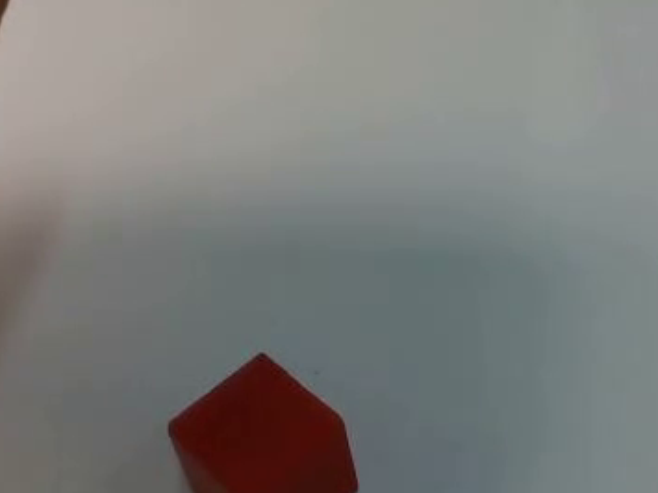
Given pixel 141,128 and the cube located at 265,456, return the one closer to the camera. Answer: cube located at 265,456
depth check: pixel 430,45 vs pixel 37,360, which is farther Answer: pixel 430,45
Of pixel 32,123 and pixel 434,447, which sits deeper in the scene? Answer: pixel 32,123
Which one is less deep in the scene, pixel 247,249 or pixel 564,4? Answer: pixel 247,249
